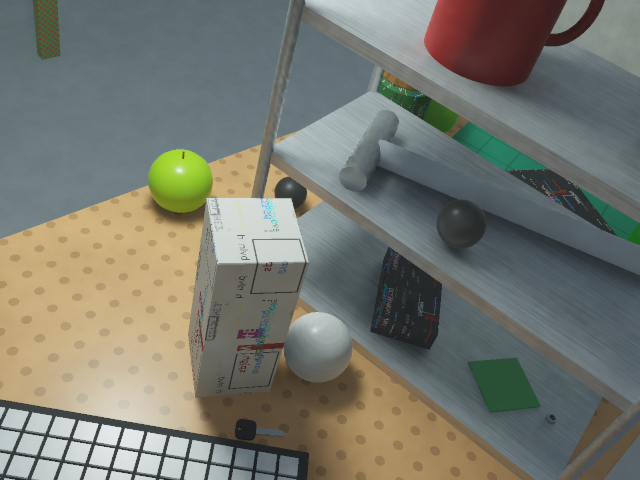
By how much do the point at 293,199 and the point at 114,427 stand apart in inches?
13.50

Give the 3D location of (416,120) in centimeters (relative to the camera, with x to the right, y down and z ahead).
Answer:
(10.5, -12.9, 72.3)

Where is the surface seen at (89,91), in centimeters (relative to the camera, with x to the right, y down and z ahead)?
(-73.7, -47.5, 213.5)

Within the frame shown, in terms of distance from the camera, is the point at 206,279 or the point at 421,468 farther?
the point at 421,468

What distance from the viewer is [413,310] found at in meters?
0.693

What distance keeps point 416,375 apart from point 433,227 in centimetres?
16.1

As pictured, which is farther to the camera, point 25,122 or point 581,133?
point 25,122

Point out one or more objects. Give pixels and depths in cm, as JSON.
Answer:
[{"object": "ball", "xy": [318, 347], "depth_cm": 60.9}, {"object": "box", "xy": [406, 302], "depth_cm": 69.8}]

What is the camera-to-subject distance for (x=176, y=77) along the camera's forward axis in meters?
2.296

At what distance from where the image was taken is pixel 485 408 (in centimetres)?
66.0

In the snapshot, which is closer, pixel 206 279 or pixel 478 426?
pixel 206 279

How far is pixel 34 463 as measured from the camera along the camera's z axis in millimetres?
526

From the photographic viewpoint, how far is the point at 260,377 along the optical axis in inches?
24.06

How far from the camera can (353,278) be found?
744mm

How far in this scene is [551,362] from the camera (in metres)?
0.721

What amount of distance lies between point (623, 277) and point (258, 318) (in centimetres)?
33.8

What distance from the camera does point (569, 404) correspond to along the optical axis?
68.6 cm

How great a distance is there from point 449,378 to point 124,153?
1521 mm
